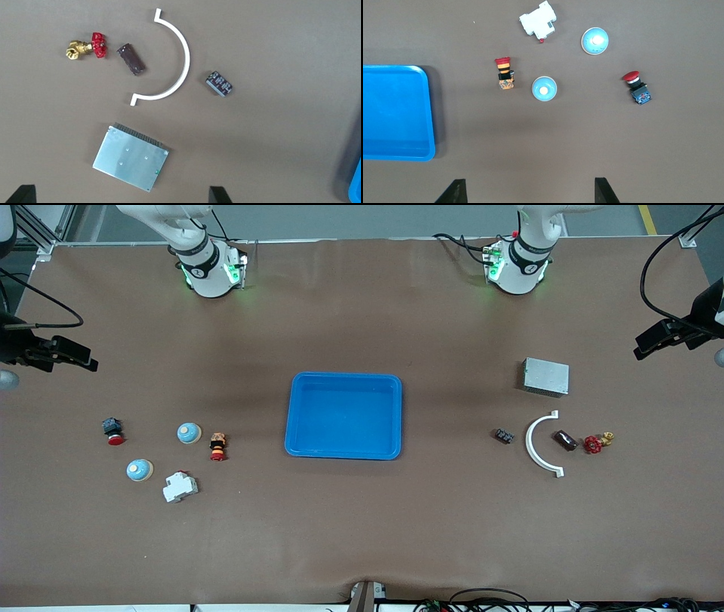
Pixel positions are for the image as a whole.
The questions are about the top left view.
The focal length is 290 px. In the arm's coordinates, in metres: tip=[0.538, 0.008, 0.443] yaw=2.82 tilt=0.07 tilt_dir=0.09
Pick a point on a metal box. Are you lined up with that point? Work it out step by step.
Metal box: at (131, 157)
Going straight down, the gripper lands at: (150, 97)
Gap right in the picture ≈ -0.039 m
Gap up in the picture ≈ -0.120 m
Picture right, in the arm's axes = (cos(yaw), sin(yaw)) = (cos(2.82), sin(2.82)) = (-0.949, 0.316)
Picture up, in the arm's axes = (-sin(yaw), cos(yaw)) = (-0.316, -0.949)
Move = gap right * picture right + gap up * picture up = -0.039 * (-0.949, 0.316) + (-0.120) * (-0.316, -0.949) = (0.075, 0.102) m
Target = tip + move = (0.538, 0.008) + (0.075, 0.102) = (0.613, 0.110) m
Distance to move = sqrt(0.075^2 + 0.102^2) = 0.127 m
Lined up (within 0.02 m)? 0.127 >= 0.02, so no
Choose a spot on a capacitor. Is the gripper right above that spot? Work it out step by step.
Capacitor: at (131, 58)
Going straight down, the gripper lands at: (150, 97)
Gap right in the picture ≈ -0.035 m
Gap up in the picture ≈ 0.079 m
Picture right, in the arm's axes = (cos(yaw), sin(yaw)) = (cos(2.82), sin(2.82)) = (-0.949, 0.316)
Picture up, in the arm's axes = (-sin(yaw), cos(yaw)) = (-0.316, -0.949)
Move = gap right * picture right + gap up * picture up = -0.035 * (-0.949, 0.316) + 0.079 * (-0.316, -0.949) = (0.008, -0.086) m
Target = tip + move = (0.538, 0.008) + (0.008, -0.086) = (0.546, -0.078) m
Distance to move = sqrt(0.008^2 + (-0.086)^2) = 0.086 m
Lined up (within 0.02 m)? 0.086 >= 0.02, so no
